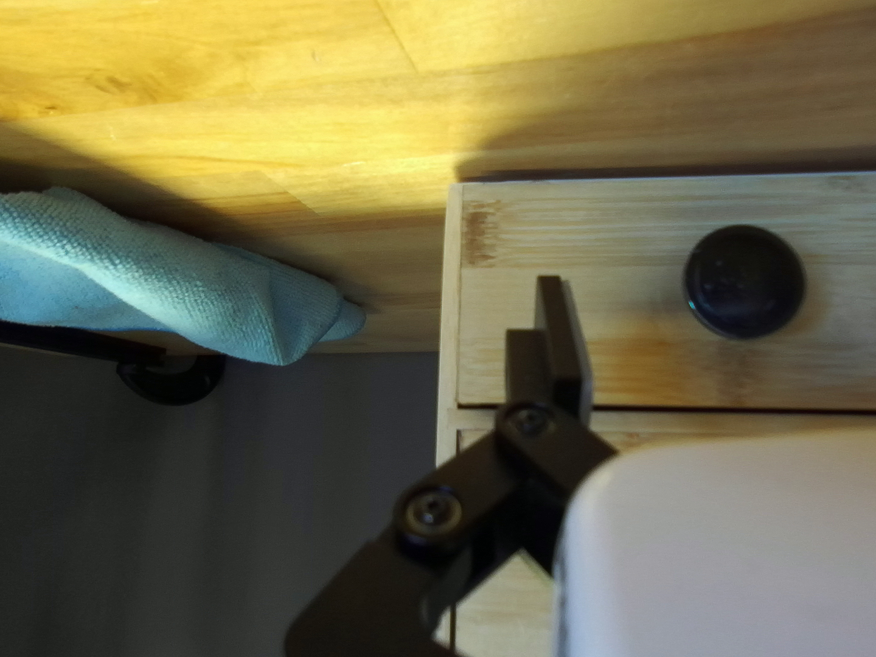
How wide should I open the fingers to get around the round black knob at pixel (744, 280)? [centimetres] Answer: 3.3 centimeters
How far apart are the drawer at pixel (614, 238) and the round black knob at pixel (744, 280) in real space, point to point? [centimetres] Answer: 4.1 centimeters
